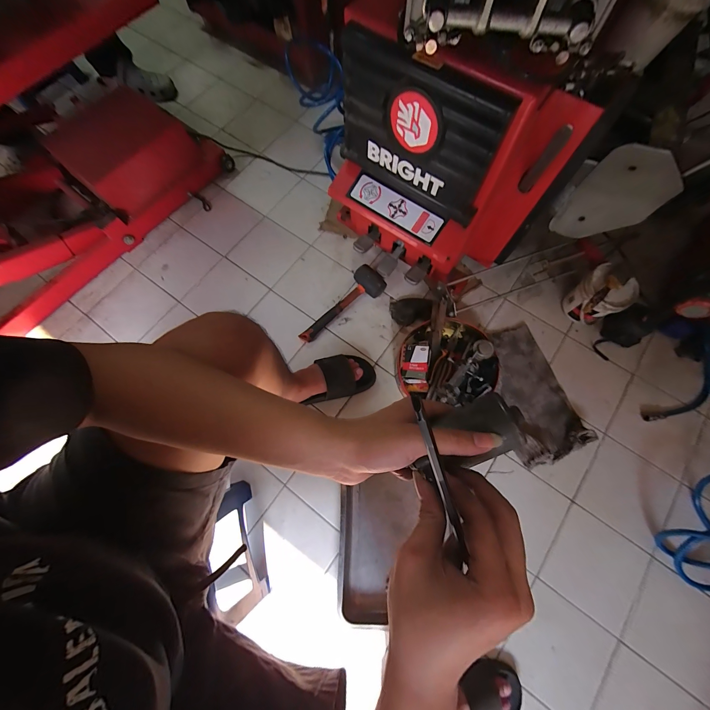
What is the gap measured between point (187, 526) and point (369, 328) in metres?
0.621

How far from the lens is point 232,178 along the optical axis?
1.031 metres

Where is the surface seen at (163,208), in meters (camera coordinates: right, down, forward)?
(-0.614, -0.470, 0.961)

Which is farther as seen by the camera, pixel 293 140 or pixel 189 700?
pixel 293 140

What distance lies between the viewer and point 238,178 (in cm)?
103.8

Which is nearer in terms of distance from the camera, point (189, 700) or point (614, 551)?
point (189, 700)

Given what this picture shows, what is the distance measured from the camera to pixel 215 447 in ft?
0.853

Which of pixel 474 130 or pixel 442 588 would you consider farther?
pixel 474 130

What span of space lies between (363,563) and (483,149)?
2.919ft

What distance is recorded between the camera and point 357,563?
704 mm

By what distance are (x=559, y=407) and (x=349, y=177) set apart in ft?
2.616

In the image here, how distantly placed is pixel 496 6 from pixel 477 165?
20.9 cm

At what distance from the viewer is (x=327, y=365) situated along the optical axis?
2.613ft

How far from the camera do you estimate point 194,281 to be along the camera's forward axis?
0.923m

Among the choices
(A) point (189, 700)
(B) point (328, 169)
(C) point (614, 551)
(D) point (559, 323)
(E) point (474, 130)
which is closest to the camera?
(A) point (189, 700)

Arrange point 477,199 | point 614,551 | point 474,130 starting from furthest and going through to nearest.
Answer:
point 614,551, point 477,199, point 474,130

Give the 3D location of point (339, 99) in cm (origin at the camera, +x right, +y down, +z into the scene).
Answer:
(-4.7, -77.2, 90.3)

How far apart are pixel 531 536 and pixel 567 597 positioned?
0.461 ft

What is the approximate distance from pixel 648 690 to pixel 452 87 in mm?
1203

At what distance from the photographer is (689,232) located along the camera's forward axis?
36.09 inches

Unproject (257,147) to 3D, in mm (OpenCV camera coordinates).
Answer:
(-343, -730, 1052)

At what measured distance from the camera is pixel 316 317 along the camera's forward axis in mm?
869

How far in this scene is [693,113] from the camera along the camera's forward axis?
39.16 inches
